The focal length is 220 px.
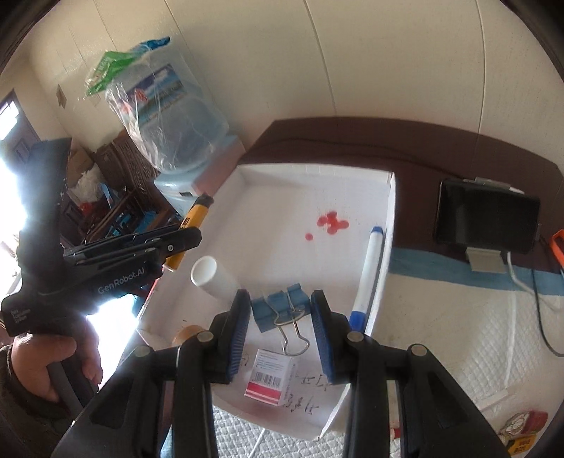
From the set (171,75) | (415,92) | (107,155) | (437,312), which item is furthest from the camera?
(107,155)

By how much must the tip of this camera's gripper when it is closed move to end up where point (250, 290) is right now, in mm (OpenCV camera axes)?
(-36, 25, 119)

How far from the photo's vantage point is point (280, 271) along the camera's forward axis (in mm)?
252

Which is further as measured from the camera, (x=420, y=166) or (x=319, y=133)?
(x=319, y=133)

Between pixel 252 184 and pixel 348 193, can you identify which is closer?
pixel 348 193

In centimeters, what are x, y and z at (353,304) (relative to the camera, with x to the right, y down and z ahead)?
(7.3, 6.7, 20.3)

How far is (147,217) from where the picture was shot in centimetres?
116.0

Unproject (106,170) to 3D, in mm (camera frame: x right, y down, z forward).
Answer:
(-1351, -522, 1220)

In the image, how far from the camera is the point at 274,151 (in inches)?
16.49

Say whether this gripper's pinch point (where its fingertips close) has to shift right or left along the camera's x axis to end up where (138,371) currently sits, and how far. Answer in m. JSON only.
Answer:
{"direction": "left", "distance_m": 0.050}

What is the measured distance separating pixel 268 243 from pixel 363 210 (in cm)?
13.3

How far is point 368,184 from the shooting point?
268 mm

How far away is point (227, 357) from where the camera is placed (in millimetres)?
68

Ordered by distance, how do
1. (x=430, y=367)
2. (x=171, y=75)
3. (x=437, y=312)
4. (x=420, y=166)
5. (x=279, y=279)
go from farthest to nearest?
1. (x=171, y=75)
2. (x=420, y=166)
3. (x=279, y=279)
4. (x=437, y=312)
5. (x=430, y=367)

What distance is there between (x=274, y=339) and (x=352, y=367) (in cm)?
15.7

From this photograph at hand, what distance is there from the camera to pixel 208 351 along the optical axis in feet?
0.227

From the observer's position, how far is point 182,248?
0.161 metres

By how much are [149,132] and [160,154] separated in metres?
0.075

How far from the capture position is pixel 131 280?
9.5cm

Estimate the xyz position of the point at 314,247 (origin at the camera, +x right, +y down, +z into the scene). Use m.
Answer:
(0.041, 0.011, 0.257)

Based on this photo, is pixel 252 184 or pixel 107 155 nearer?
pixel 252 184

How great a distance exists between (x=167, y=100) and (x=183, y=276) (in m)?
0.449

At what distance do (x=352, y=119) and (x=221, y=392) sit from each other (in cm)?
53.8

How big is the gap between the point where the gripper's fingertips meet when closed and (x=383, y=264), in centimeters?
10.7

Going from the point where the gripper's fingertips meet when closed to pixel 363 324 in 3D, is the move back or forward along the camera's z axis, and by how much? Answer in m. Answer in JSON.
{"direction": "forward", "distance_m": 0.047}

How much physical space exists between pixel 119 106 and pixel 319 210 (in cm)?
57.9

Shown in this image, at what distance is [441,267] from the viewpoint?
0.190 meters
